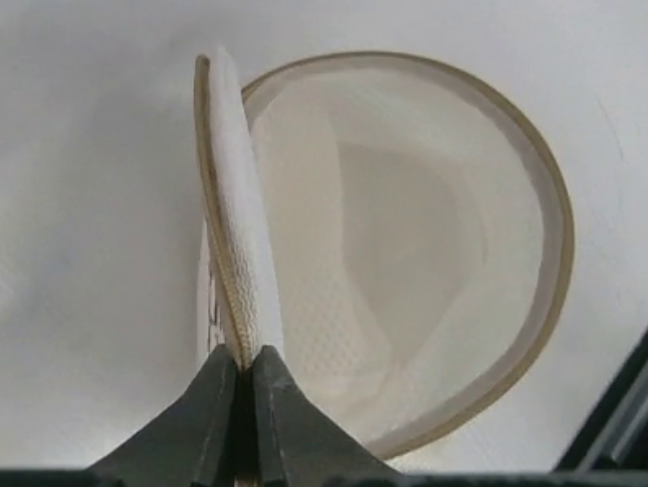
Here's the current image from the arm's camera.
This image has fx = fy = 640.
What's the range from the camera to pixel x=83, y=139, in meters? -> 0.271 meters
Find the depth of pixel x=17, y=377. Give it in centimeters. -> 24.8 centimeters
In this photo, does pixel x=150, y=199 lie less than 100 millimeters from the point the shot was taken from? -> No
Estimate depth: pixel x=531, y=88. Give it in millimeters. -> 433 millimeters
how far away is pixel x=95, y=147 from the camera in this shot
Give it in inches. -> 10.8 inches
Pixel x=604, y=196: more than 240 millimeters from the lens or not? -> Yes
